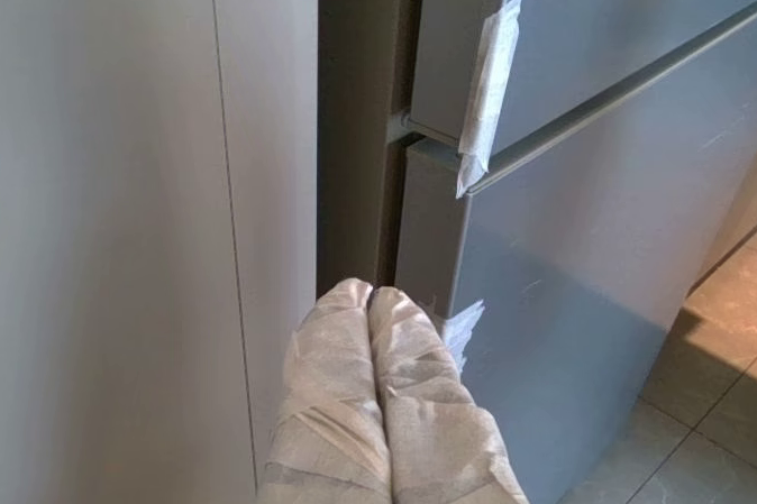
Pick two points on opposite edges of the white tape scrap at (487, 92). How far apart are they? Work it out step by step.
True size ≈ 10.0 cm
Endpoints: (467, 188), (506, 2)
Apparent size = sqrt((506 - 467)^2 + (188 - 2)^2) = 190 px
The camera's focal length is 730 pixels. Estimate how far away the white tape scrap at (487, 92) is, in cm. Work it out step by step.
Depth = focal length * true size / apparent size = 730 * 10.0 / 190 = 38.4 cm
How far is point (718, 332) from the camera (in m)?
1.46
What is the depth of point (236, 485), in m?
0.59
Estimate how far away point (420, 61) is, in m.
0.40
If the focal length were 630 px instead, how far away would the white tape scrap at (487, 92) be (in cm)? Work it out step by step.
Depth = focal length * true size / apparent size = 630 * 10.0 / 190 = 33.2 cm
